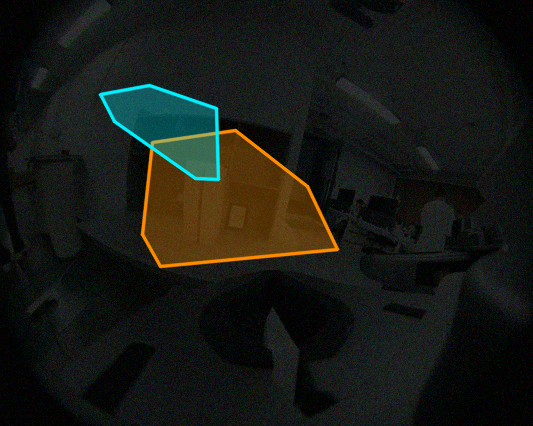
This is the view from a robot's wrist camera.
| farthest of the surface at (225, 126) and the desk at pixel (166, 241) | The surface at (225, 126). |
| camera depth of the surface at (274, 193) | 26.4 inches. |
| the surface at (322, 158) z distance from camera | 137.9 inches. |
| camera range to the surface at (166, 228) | 20.0 inches. |
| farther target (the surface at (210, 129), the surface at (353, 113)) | The surface at (353, 113). |
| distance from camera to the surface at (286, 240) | 44.1 inches. |
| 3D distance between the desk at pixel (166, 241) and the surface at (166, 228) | 5.2 inches. |
